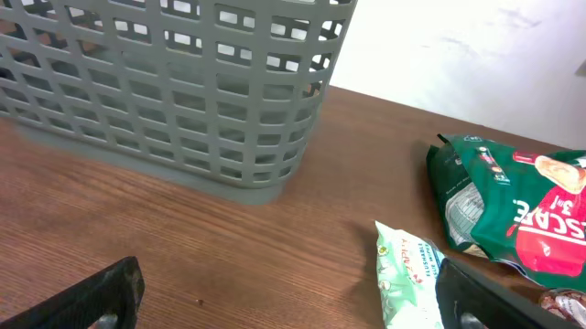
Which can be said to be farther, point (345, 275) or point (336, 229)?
point (336, 229)

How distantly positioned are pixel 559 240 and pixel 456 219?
0.082 metres

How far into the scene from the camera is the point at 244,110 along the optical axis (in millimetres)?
235

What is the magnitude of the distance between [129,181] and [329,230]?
215mm

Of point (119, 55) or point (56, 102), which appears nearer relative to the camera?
point (119, 55)

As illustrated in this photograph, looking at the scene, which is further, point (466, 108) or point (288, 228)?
point (466, 108)

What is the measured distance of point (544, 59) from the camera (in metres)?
0.495

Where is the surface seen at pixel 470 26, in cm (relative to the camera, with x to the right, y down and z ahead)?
(30.2, -23.1, 49.4)

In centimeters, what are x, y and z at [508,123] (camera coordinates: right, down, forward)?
(42.0, -7.6, 56.7)

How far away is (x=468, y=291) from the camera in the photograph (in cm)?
7.8

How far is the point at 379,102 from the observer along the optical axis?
57.7cm

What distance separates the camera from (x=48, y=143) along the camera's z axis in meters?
0.329

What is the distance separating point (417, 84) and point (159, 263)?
20.92 inches

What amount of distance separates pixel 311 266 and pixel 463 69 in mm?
475

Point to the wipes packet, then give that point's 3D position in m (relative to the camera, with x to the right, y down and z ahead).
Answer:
[408, 273], at (0.092, 0.086, 0.229)

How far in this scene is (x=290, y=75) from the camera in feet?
0.666

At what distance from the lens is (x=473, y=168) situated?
0.309 metres

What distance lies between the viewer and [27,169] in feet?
0.986
